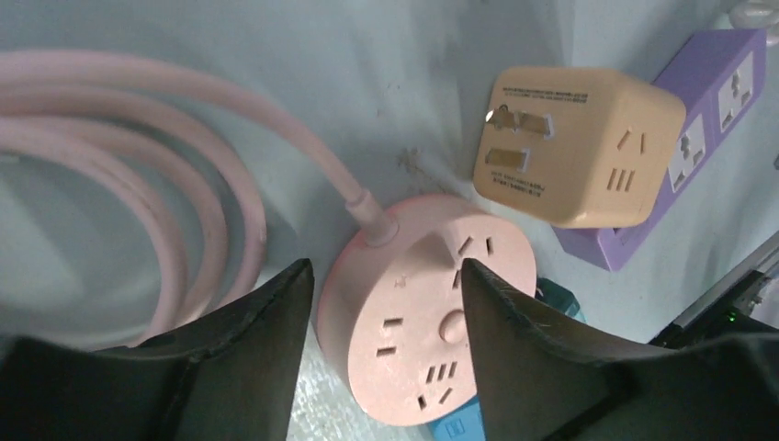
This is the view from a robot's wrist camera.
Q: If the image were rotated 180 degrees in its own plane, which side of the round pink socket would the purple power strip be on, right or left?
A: left
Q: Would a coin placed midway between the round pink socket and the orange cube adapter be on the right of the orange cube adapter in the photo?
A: no
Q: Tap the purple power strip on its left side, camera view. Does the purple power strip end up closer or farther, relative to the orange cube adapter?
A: farther
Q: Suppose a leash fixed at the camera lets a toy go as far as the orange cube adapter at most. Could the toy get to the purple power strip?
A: no
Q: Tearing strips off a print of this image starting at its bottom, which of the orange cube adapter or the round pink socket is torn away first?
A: the round pink socket
